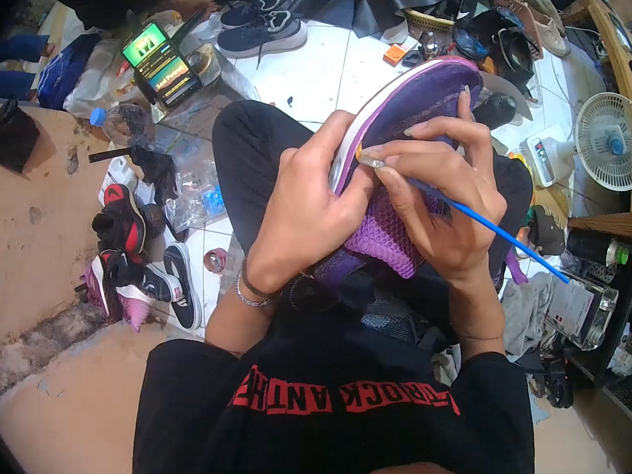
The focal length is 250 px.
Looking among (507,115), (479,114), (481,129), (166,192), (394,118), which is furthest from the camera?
(166,192)

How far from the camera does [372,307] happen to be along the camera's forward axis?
337 mm

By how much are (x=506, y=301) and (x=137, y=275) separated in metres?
1.045

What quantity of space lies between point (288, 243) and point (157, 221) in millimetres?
626

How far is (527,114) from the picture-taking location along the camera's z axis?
0.321 m

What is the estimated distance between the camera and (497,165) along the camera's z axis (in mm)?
368

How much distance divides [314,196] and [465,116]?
0.429 ft

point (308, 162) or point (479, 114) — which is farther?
point (479, 114)

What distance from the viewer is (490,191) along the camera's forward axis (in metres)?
0.131

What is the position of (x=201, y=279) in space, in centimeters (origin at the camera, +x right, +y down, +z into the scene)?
(-32.3, 11.9, 65.3)

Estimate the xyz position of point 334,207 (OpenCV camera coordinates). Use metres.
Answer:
(0.012, -0.020, 0.174)

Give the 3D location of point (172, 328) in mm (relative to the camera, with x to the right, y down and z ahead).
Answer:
(-470, 293, 690)

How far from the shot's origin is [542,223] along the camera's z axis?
41.9 cm

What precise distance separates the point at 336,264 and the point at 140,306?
1.926 feet

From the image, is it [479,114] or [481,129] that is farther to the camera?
[479,114]

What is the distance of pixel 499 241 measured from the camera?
0.369 meters

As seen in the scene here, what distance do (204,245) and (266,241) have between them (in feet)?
1.714

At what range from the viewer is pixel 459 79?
13.7 centimetres

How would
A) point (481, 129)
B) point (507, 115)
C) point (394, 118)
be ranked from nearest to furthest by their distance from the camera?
point (481, 129) < point (394, 118) < point (507, 115)

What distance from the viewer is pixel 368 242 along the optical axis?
0.199 m

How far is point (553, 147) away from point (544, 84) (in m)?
0.238

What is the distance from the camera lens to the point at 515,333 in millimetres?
493

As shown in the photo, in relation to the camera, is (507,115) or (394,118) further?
(507,115)
